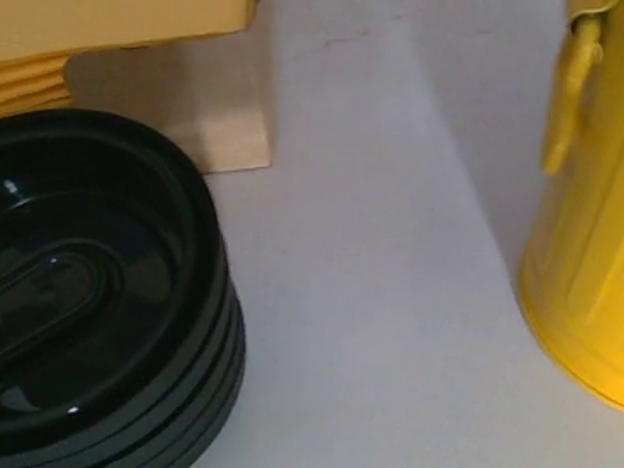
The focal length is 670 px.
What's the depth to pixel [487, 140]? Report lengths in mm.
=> 261
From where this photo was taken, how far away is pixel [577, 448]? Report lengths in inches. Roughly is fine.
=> 7
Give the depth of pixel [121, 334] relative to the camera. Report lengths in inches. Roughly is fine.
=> 6
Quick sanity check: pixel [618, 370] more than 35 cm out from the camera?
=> no
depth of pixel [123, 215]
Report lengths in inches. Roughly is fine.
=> 7
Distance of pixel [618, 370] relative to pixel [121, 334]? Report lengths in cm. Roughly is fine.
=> 13
